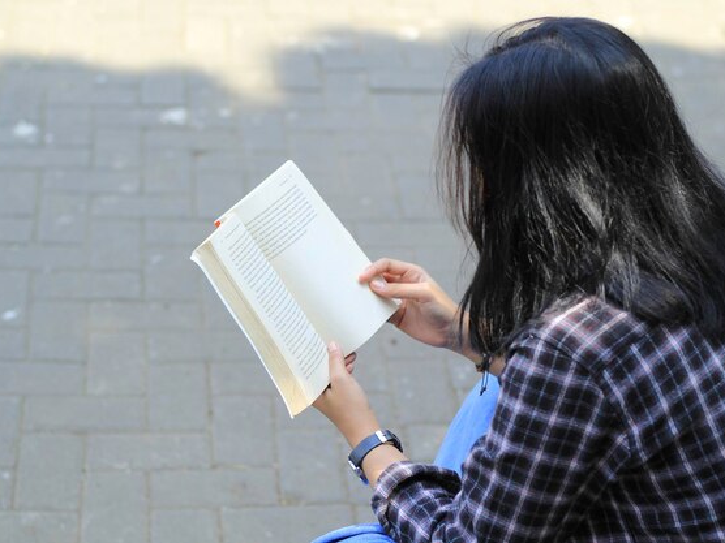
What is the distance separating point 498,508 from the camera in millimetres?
1545

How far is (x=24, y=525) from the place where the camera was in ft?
9.15

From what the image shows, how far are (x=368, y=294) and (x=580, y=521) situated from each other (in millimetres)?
627

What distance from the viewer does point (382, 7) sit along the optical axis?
4.89 metres

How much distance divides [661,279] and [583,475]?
0.91ft

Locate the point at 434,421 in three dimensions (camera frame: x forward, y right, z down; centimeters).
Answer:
(321, 20, 42)

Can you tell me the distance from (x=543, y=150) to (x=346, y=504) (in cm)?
160

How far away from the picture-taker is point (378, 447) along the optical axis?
1886 millimetres

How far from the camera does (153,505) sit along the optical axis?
2.86 m

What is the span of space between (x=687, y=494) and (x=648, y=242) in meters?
0.33

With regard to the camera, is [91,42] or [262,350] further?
[91,42]

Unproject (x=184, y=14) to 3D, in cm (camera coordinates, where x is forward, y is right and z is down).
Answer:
(467, -72, -104)

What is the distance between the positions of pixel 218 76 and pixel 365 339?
2591mm

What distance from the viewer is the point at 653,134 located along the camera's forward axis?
62.6 inches

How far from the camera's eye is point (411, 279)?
7.11 ft

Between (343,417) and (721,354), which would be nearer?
(721,354)

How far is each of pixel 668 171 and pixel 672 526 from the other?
485 mm

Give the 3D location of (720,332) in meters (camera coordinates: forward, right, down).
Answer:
(1.52, 0.47, 0.08)

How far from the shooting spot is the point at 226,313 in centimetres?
345

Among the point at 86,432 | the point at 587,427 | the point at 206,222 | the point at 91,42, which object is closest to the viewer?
the point at 587,427

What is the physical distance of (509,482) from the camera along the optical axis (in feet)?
5.00

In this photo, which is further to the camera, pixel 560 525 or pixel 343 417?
pixel 343 417

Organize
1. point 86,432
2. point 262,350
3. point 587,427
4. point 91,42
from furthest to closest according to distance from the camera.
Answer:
1. point 91,42
2. point 86,432
3. point 262,350
4. point 587,427
